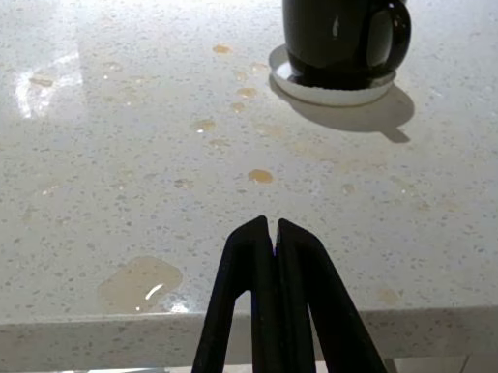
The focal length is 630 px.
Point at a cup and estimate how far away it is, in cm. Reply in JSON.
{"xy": [342, 10], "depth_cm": 43.4}
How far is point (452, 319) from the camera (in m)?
0.330
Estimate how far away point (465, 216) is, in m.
0.382
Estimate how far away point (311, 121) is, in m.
0.465
